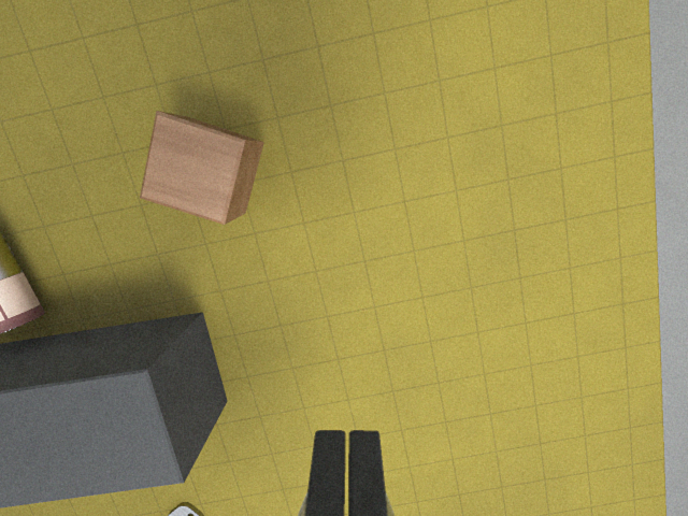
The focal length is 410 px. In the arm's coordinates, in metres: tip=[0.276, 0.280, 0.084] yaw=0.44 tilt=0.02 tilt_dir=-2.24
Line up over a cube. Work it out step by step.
Cube: pixel (200, 168)
Spot straight below the gripper: (353, 288)
Error right in the picture ≈ -0.062 m
Error up in the picture ≈ 0.061 m
Picture right, in the arm's axes = (cos(yaw), sin(yaw)) = (cos(0.44), sin(0.44)) = (0.905, 0.426)
Picture up, in the arm's axes = (-sin(yaw), cos(yaw)) = (-0.426, 0.905)
Move = error right · picture right + error up · picture up = -0.062 · (0.905, 0.426) + 0.061 · (-0.426, 0.905) = (-0.082, 0.029) m
Target = tip + move = (0.276, 0.280) + (-0.082, 0.029) = (0.194, 0.309) m
Distance to move = √((-0.082)² + 0.029²) = 0.087 m
Already lined up (within 0.02 m)? 0.087 ≥ 0.02, so no
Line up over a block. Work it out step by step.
Block: pixel (59, 416)
Spot straight below the gripper: (353, 288)
Error right in the picture ≈ -0.117 m
Error up in the picture ≈ -0.037 m
Picture right, in the arm's axes = (cos(yaw), sin(yaw)) = (cos(0.44), sin(0.44)) = (0.905, 0.426)
Picture up, in the arm's axes = (-sin(yaw), cos(yaw)) = (-0.426, 0.905)
Move = error right · picture right + error up · picture up = -0.117 · (0.905, 0.426) + (-0.037) · (-0.426, 0.905) = (-0.090, -0.083) m
Target = tip + move = (0.276, 0.280) + (-0.090, -0.083) = (0.186, 0.197) m
Distance to move = √((-0.090)² + (-0.083)²) = 0.122 m
Already lined up (within 0.02 m)? 0.122 ≥ 0.02, so no
